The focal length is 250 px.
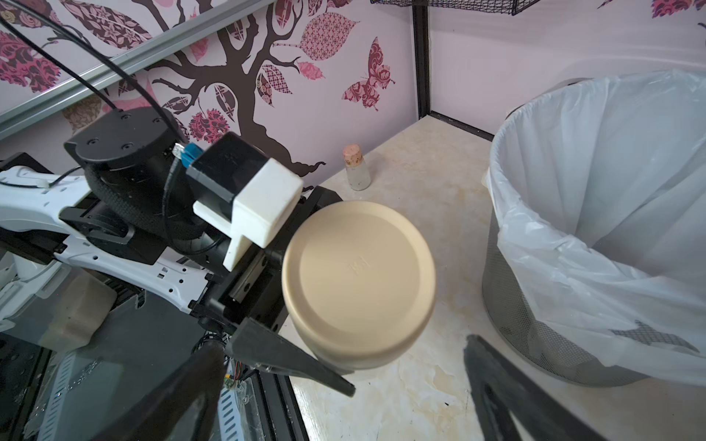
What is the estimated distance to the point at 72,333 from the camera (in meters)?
0.592

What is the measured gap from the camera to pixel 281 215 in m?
0.118

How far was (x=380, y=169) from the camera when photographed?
0.739 metres

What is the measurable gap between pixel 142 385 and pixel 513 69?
1.036 m

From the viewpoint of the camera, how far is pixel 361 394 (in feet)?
1.317

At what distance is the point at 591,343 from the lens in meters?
0.199

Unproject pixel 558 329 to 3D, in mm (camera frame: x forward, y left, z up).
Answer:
(211, -183, -94)

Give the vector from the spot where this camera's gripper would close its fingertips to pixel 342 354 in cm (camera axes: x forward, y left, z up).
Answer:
(1.5, 0.2, -0.9)

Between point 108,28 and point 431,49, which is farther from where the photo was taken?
point 431,49

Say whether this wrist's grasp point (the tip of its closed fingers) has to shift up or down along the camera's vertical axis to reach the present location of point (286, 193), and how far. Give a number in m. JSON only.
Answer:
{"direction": "up", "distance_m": 0.059}

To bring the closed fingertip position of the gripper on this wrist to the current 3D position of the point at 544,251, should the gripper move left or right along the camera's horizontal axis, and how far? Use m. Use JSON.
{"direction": "right", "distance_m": 0.153}

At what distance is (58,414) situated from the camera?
0.524 meters

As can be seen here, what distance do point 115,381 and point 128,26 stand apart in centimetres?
67.0

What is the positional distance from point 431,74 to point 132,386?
106.9 centimetres

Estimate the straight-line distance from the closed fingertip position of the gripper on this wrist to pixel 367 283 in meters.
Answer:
0.037

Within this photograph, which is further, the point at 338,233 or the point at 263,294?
the point at 263,294

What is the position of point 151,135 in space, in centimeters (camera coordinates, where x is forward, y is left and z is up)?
(16.0, 12.5, 4.6)

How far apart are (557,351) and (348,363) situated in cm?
32.8

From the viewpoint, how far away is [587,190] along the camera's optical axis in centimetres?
33.9

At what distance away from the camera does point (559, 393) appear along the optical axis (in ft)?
1.108

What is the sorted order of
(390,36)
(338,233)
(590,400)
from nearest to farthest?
1. (338,233)
2. (590,400)
3. (390,36)

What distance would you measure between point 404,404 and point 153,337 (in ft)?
1.885

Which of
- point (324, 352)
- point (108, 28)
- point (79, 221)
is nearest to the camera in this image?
point (324, 352)

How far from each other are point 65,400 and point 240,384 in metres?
0.431

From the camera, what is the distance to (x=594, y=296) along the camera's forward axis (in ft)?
0.571

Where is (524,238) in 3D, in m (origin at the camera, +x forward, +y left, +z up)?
(0.200, -0.146, -0.020)

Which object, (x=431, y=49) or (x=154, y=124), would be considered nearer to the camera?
(x=154, y=124)
